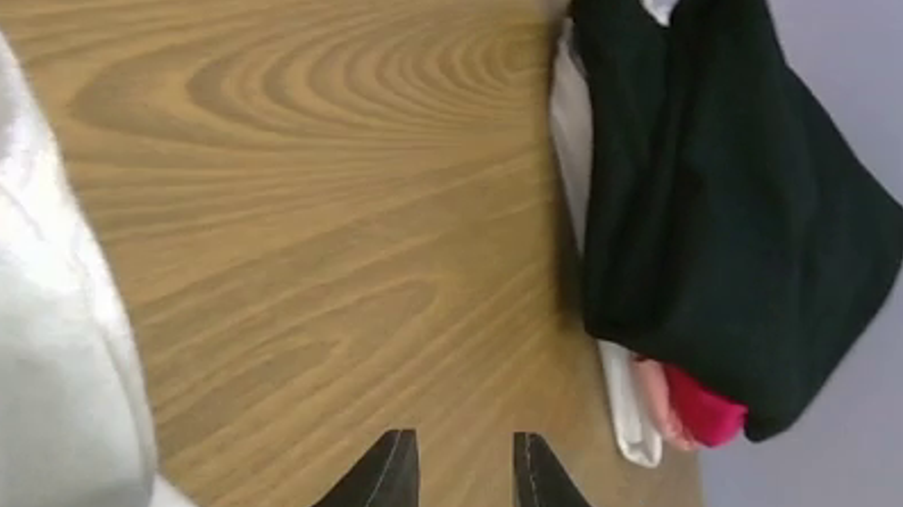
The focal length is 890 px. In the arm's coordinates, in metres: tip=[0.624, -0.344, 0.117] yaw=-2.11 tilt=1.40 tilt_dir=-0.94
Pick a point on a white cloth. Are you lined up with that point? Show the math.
White cloth: at (572, 130)
Spot straight below the gripper: (96, 469)
Error right in the image ~ 0.233 m
Error up in the image ~ 0.184 m
Image right, in the arm's axes = (cos(yaw), sin(yaw)) = (cos(-2.11), sin(-2.11)) = (-0.513, -0.858)
Image up, in the arm's axes = (-sin(yaw), cos(yaw)) = (0.858, -0.513)
Move = error right * image right + error up * image up = 0.233 * (-0.513, -0.858) + 0.184 * (0.858, -0.513) = (0.038, -0.294) m
Target = tip + move = (0.624, -0.344) + (0.038, -0.294) = (0.662, -0.638) m
Distance to move = sqrt(0.038**2 + (-0.294)**2) = 0.296 m
Lined up (within 0.02 m)? 0.296 >= 0.02, so no
